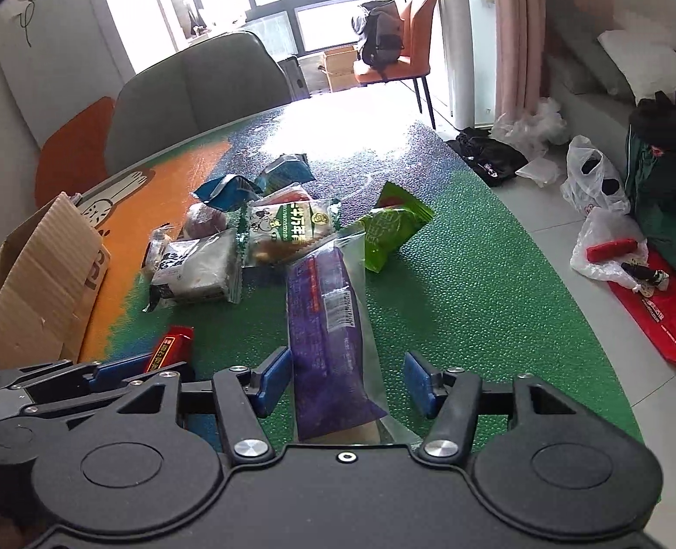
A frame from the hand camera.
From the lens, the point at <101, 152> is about 28.6 inches away.
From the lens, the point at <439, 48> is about 60.3 inches away.
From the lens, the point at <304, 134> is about 14.9 inches away.
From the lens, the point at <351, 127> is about 14.3 inches away.
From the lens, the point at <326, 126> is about 15.1 inches away.
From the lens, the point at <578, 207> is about 44.6 inches away.
